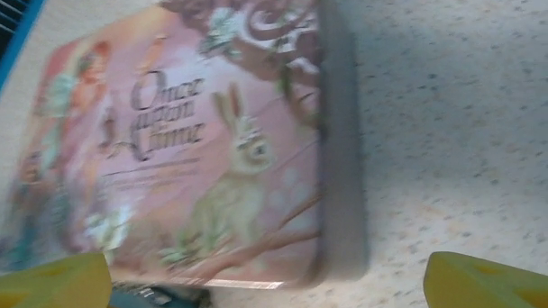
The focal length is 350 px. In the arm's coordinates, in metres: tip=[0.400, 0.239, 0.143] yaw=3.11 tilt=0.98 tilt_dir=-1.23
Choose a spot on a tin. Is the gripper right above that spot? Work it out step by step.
Tin: at (197, 146)
Where the gripper would land: (329, 278)
Offset right in the picture ≈ -0.062 m
Offset up in the picture ≈ 0.065 m
Picture right, in the arm's axes = (cos(yaw), sin(yaw)) = (cos(3.11), sin(3.11)) = (-1.000, 0.032)
Picture up, in the arm's axes = (-sin(yaw), cos(yaw)) = (-0.032, -1.000)
Move = offset right * picture right + offset up * picture up = -0.062 * (-1.000, 0.032) + 0.065 * (-0.032, -1.000) = (0.060, -0.067) m
Goal = tip + move = (0.400, 0.239) + (0.060, -0.067) = (0.460, 0.172) m
Length of the move = sqrt(0.060^2 + (-0.067)^2) = 0.090 m
Lined up (within 0.02 m)? 0.090 >= 0.02, so no
